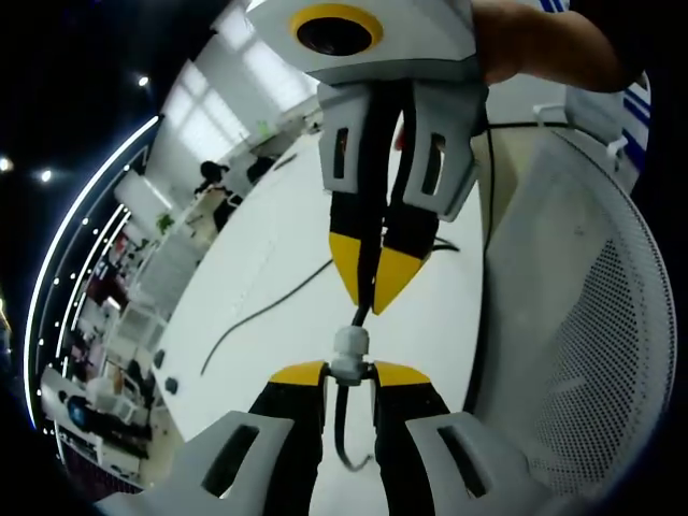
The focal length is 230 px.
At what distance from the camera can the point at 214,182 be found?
6.999 feet

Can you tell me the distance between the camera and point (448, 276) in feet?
1.130

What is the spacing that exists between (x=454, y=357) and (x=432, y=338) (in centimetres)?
4.5

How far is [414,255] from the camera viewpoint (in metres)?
0.098

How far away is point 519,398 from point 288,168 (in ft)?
4.083

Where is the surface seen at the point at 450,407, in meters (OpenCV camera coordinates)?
(0.134, 0.192, 0.225)

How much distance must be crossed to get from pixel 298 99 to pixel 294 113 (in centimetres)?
18.4

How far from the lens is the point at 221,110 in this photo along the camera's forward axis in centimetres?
220.8

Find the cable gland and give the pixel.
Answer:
(349, 349)

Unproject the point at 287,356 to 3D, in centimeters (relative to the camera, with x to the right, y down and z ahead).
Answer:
(-11.6, 18.8, 40.2)

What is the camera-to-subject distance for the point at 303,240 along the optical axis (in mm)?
608

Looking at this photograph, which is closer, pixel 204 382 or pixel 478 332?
pixel 478 332

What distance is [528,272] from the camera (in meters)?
0.207

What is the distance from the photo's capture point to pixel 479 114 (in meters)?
0.063

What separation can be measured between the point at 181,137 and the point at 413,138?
430.1 centimetres

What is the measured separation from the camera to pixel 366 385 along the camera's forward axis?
0.303 meters

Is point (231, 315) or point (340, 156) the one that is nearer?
point (340, 156)
